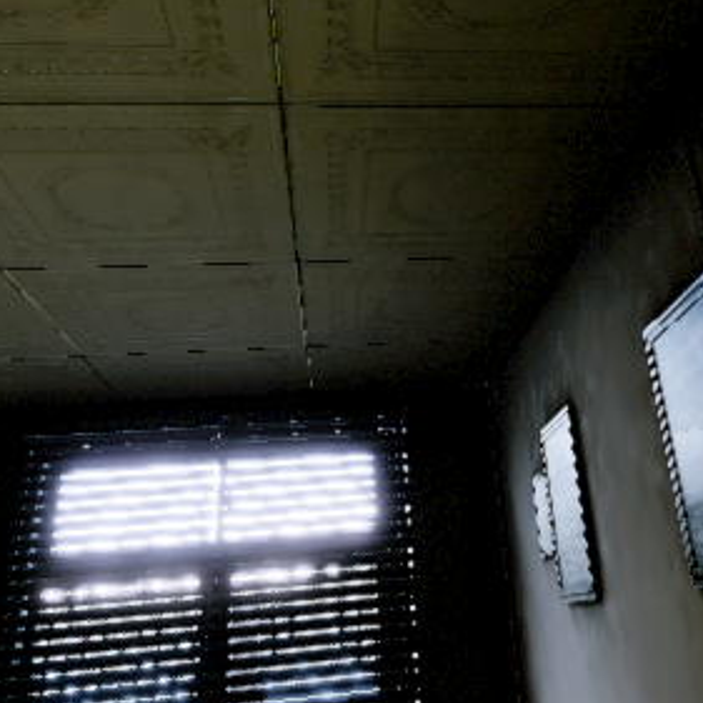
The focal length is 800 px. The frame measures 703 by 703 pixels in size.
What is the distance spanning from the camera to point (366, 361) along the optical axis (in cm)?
418

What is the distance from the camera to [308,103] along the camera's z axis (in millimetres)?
1999

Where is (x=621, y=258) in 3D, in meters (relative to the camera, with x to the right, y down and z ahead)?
(0.88, -0.30, 2.49)

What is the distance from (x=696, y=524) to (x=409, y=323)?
1814 millimetres

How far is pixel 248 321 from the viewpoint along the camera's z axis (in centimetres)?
354

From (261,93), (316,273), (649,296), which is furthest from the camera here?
(316,273)

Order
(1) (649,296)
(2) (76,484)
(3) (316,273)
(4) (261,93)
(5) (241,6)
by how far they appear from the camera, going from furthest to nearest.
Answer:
(2) (76,484) > (3) (316,273) > (1) (649,296) > (4) (261,93) > (5) (241,6)

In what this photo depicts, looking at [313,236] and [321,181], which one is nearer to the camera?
[321,181]

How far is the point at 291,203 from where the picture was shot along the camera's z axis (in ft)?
8.58

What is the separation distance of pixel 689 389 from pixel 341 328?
75.0 inches

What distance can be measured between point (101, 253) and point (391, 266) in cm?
100

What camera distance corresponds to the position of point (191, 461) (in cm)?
461

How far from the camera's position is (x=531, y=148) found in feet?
7.28

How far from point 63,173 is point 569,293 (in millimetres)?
1854

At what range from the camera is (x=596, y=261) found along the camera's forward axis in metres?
2.74

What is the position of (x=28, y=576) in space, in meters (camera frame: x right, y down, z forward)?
(-1.53, 1.03, 4.44)

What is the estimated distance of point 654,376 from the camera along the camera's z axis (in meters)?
2.23

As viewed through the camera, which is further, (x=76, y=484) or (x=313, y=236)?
(x=76, y=484)

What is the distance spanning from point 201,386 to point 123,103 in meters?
2.59

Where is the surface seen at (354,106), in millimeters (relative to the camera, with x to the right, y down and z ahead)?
(7, -638, 2011)

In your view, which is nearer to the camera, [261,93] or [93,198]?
[261,93]

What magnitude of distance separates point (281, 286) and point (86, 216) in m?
0.83

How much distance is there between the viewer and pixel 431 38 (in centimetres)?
175
